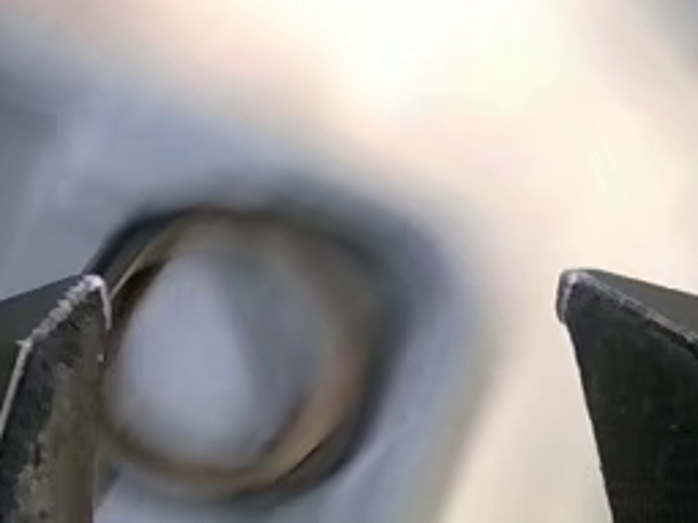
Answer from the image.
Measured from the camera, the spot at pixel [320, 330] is 0.152 metres away.
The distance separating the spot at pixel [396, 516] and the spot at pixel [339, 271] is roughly 0.036 metres.
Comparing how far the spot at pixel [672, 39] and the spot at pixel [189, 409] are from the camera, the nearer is the spot at pixel [189, 409].
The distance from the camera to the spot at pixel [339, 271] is 0.154 metres.
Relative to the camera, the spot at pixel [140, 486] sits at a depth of 0.146 metres.
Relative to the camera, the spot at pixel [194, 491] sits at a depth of 0.148 metres.
